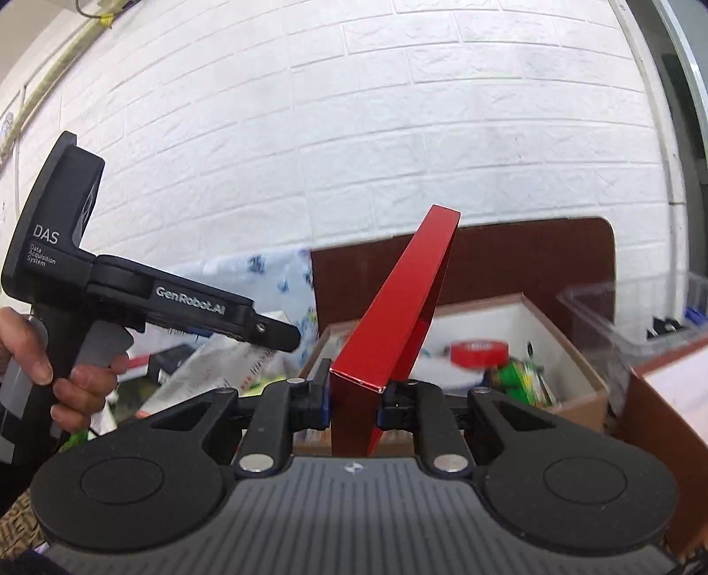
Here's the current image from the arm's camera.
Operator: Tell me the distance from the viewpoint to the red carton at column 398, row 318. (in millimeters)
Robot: about 126 millimeters
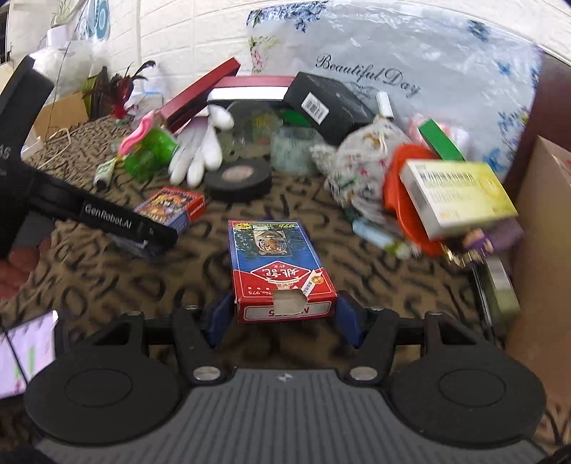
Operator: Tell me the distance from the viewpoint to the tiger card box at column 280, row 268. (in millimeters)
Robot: about 141 millimeters
